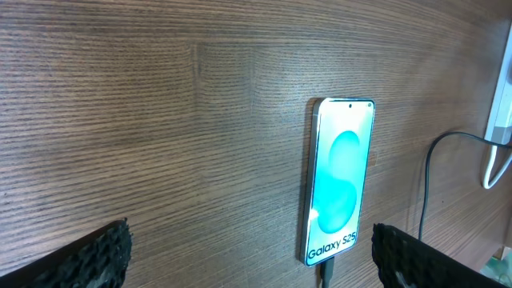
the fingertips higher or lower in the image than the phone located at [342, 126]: Lower.
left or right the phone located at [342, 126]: Right.
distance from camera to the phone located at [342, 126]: 20.7 cm.
